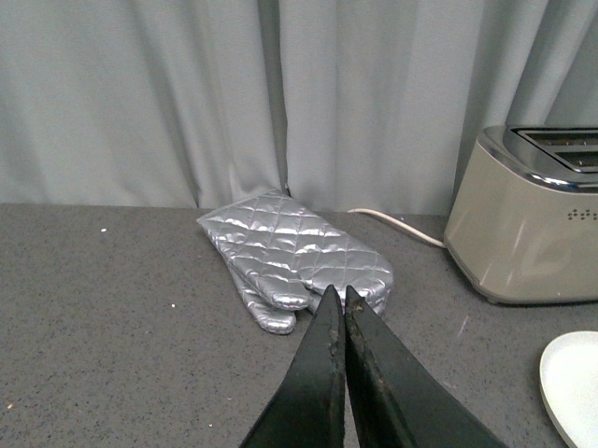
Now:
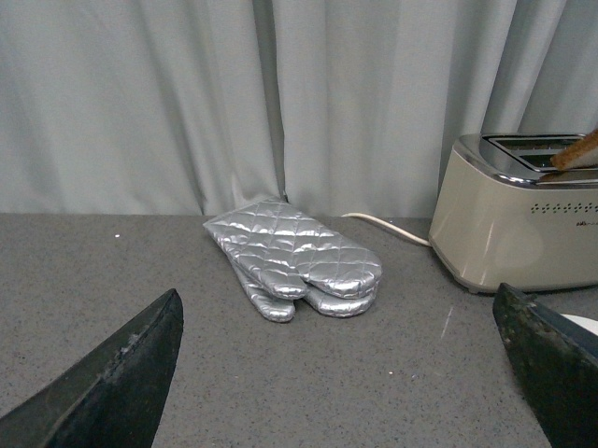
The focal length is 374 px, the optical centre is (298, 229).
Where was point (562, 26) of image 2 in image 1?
out of view
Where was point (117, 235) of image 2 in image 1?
[103, 229]
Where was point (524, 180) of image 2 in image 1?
[561, 182]
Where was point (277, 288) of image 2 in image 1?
[276, 298]
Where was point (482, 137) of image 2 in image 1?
[510, 130]
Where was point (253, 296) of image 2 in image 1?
[250, 303]
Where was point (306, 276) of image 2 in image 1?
[308, 283]
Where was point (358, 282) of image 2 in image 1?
[367, 291]
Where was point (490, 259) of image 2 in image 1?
[514, 268]
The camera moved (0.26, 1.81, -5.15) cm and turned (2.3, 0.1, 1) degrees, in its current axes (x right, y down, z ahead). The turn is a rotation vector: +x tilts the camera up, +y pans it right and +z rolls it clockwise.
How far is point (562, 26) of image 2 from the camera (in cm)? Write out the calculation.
In image 1: out of view, so can't triangulate
Depth by eye ≈ 52.8 cm
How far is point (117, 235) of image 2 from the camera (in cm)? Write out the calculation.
In image 1: (103, 229)
Lens distortion: small
With the camera's turn undone = (103, 229) rotated by (-2.3, -0.1, -1) degrees = (102, 247)
Parallax in x = 102 − 117 = -15 px
Pixels from centre = 102 − 298 = -196 px
Depth = (focal length × move right − pixels from centre × move ahead) / parallax = (374 × 0.26 − (-196) × (-5.15)) / (-15) = (97.24 − 1009.4) / (-15) = -912.16 / (-15) = 60.8 cm
